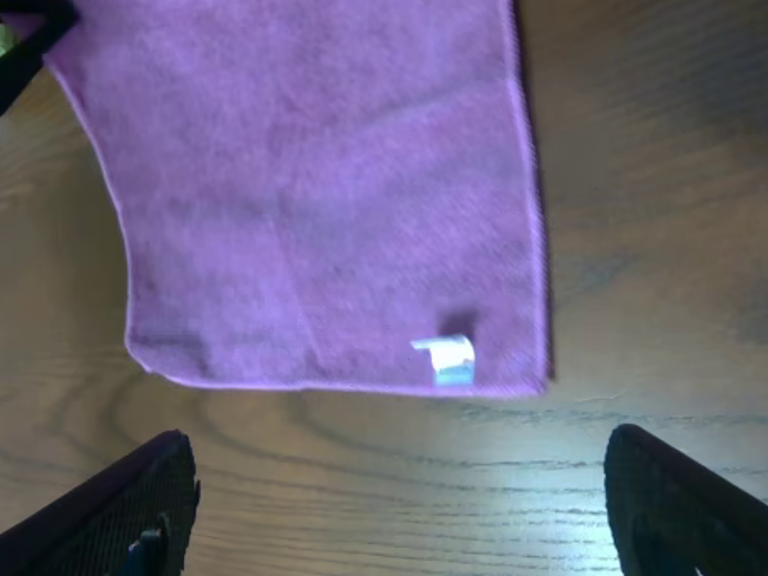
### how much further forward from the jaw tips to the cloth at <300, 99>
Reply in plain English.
The approach depth from the fingertips to the cloth at <300, 99> is about 10.0 inches.

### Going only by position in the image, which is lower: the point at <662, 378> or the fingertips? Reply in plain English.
The fingertips are lower in the image.

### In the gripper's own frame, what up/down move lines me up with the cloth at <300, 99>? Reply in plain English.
The up/down offset of the cloth at <300, 99> from the tool axis, in gripper coordinates, is 1.3 inches up.

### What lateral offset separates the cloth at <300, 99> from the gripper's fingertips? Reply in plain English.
The TCP must translate sideways to align with the cloth at <300, 99>, by 2.1 inches left.

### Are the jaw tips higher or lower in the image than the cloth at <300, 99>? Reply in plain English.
The jaw tips are lower in the image.

